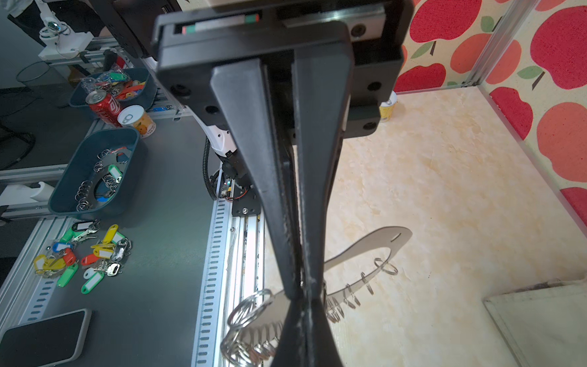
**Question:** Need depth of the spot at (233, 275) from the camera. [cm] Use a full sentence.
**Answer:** The spot at (233, 275) has a depth from the camera of 50.0 cm.

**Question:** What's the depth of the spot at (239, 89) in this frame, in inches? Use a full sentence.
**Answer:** In this image, the depth of the spot at (239, 89) is roughly 3.0 in.

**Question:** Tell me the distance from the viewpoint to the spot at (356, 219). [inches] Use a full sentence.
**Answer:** The camera sees the spot at (356, 219) at a depth of 20.8 in.

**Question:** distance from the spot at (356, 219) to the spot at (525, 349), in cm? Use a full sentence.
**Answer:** distance from the spot at (356, 219) to the spot at (525, 349) is roughly 34.1 cm

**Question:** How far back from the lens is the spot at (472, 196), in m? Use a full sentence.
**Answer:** The spot at (472, 196) sits 0.523 m from the camera.

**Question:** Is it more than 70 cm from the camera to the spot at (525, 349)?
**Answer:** no

